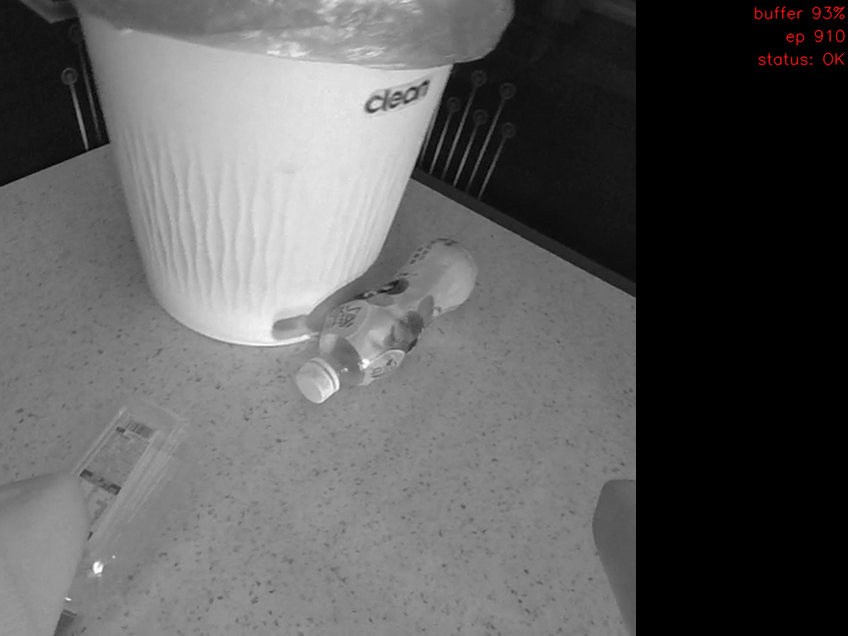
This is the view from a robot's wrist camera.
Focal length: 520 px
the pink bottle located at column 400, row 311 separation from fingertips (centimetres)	32.5
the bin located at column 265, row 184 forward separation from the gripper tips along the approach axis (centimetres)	24.7
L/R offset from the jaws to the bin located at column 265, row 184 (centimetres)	left: 4.6
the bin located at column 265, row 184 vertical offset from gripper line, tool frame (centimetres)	up: 0.2
